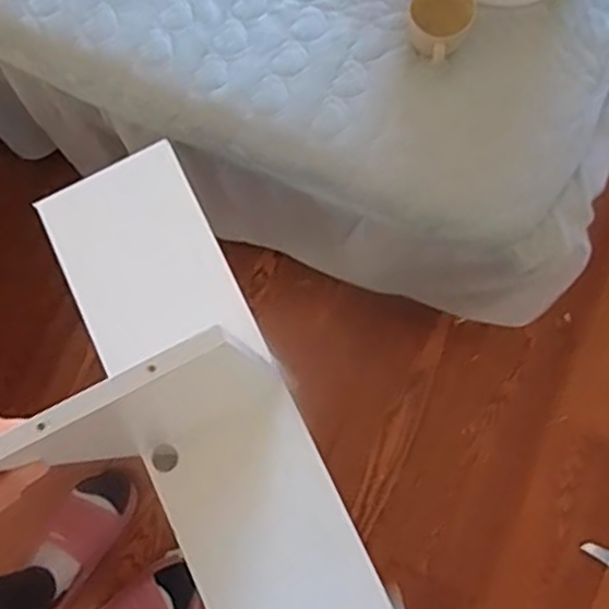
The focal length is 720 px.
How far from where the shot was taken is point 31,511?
39.71 inches

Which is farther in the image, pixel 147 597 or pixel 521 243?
pixel 147 597

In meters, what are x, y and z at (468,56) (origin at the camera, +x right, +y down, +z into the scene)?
(0.161, -0.243, 0.705)

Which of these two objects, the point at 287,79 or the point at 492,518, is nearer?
the point at 287,79

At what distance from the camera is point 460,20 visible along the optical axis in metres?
0.67

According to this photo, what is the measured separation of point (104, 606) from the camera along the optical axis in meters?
1.02

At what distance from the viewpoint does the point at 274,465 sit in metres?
0.65

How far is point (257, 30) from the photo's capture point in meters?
0.72

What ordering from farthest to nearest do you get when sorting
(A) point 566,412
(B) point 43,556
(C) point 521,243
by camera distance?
(A) point 566,412 → (B) point 43,556 → (C) point 521,243

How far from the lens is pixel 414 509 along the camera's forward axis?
108.1cm

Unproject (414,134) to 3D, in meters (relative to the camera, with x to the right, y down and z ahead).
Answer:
(0.106, -0.165, 0.699)

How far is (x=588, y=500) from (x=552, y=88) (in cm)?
65.3

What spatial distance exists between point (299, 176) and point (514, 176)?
0.692ft

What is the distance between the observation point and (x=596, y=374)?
1.14m

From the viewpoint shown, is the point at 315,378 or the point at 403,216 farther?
the point at 315,378

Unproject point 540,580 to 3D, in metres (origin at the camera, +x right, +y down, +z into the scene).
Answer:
(0.340, 0.396, 1.064)

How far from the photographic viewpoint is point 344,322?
3.623 feet

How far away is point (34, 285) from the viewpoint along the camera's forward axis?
3.662 feet

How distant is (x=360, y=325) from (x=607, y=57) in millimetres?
522

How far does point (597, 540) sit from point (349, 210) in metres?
0.66

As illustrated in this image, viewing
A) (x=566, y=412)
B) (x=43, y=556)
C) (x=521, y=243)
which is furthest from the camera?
(x=566, y=412)

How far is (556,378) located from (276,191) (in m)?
0.56

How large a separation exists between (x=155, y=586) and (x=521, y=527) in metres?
0.53
